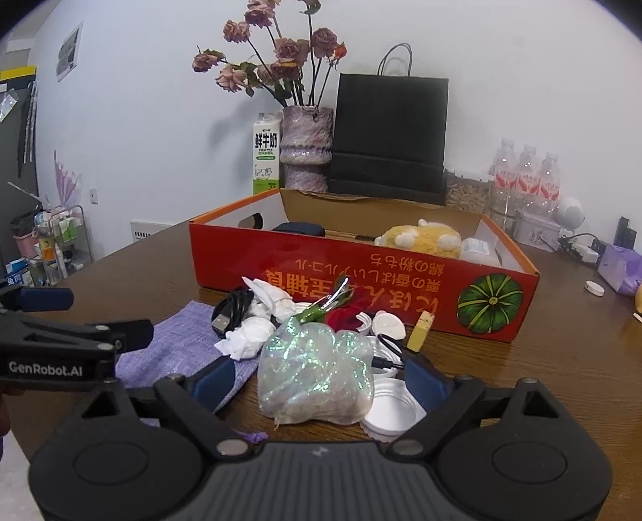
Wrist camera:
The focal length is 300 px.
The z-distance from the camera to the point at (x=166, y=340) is 0.207 metres.
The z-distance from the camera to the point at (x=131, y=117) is 0.935 metres.
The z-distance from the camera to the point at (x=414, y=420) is 0.151 metres.
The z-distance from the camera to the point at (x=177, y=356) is 0.193 metres.
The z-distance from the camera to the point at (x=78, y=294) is 0.283 metres.
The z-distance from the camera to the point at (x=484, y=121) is 0.569 metres.
